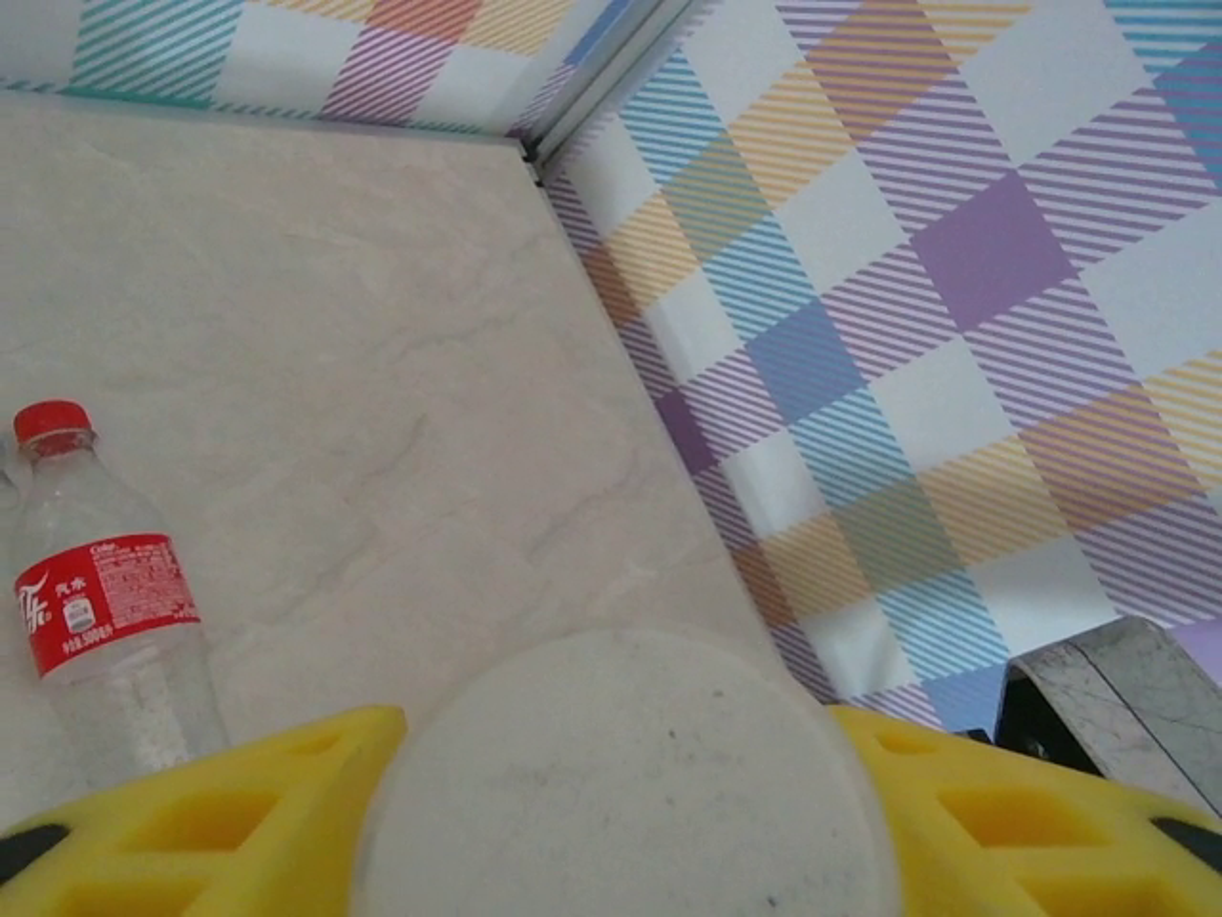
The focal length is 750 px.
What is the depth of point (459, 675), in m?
0.475
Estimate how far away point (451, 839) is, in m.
0.063
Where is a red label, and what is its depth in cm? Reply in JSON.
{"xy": [100, 593], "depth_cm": 31.7}
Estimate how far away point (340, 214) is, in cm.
55.9
